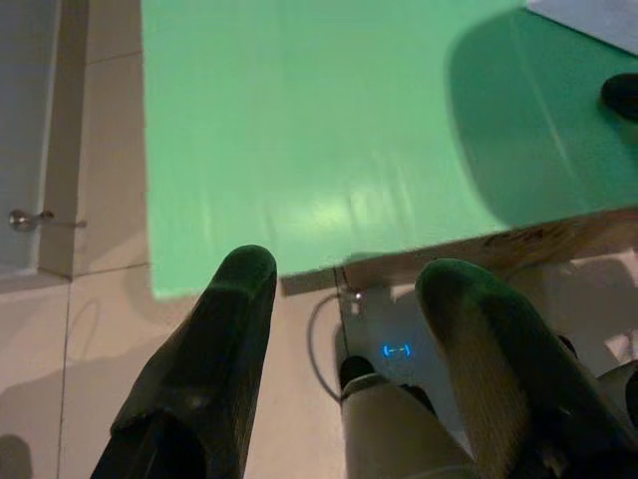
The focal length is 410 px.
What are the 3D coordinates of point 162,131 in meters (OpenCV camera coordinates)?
(-0.108, -0.074, 0.273)

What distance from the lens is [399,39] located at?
10.77 inches

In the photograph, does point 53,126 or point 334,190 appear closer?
point 334,190

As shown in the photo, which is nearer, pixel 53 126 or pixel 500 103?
pixel 500 103

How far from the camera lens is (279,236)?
23.8 cm

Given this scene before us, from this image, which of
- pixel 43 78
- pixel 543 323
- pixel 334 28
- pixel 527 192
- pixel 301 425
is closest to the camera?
pixel 543 323

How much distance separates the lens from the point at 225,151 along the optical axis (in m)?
0.26

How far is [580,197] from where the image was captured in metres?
0.23

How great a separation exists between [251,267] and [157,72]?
10.28 inches

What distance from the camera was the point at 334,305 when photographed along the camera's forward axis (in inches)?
27.36

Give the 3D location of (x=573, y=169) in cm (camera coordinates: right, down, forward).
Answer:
(14.3, -4.1, 23.1)

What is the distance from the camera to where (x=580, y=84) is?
0.805 feet

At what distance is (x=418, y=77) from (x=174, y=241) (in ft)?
0.61

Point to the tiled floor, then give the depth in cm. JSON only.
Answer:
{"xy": [111, 329], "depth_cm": 75.1}

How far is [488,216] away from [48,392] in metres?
0.83

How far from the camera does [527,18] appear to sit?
0.868 ft

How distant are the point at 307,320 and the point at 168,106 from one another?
482mm

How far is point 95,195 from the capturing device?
32.79 inches
